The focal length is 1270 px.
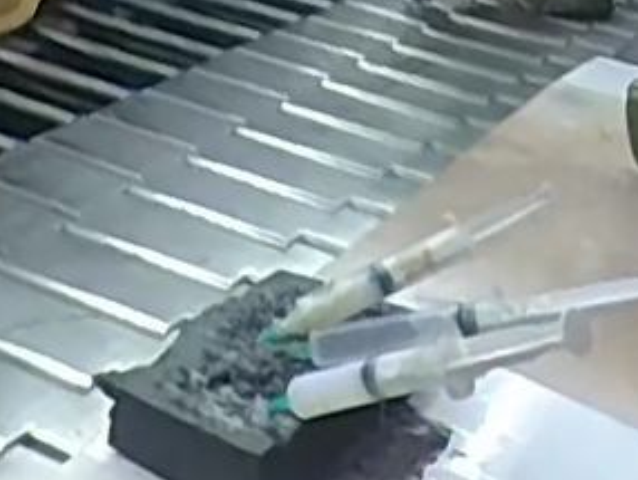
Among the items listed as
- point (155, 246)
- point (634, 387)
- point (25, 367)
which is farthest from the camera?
point (155, 246)

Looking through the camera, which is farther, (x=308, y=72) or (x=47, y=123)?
(x=308, y=72)

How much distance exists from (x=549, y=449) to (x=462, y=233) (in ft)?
0.335

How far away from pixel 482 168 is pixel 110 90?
1.098 ft

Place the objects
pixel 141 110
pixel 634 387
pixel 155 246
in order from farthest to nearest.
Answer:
pixel 141 110 → pixel 155 246 → pixel 634 387

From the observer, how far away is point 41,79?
3.372ft

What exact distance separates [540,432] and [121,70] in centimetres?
59.9

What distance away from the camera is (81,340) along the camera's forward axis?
2.265 ft

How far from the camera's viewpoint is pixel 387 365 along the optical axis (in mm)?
453

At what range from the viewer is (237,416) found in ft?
1.651

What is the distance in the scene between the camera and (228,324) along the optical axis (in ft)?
1.792

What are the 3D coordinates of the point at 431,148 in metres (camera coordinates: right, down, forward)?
(0.088, -0.071, 0.986)

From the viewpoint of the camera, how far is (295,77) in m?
1.074

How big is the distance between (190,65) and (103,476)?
633mm

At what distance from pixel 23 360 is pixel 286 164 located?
0.315 metres

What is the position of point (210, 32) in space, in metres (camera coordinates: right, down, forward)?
(-0.098, -0.189, 1.166)

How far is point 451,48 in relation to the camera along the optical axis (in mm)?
1199

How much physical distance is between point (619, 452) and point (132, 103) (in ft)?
1.830

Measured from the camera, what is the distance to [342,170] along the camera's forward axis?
91.8cm

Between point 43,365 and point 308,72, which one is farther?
point 308,72

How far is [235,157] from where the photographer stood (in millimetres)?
930

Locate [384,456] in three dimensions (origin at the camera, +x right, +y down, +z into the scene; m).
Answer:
(0.028, 0.091, 0.530)

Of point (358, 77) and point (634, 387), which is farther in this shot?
point (358, 77)
